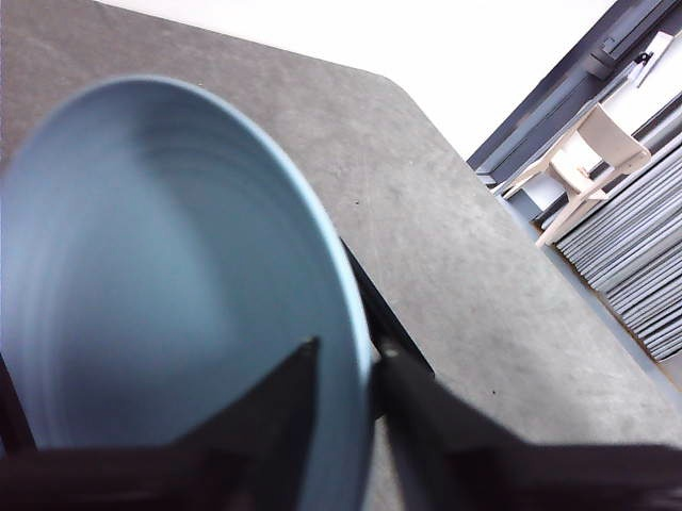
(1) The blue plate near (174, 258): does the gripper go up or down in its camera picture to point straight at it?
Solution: up
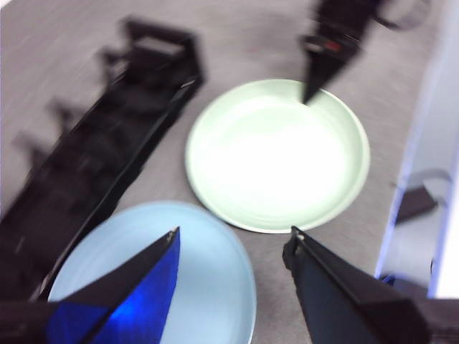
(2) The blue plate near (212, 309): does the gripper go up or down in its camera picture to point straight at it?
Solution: down
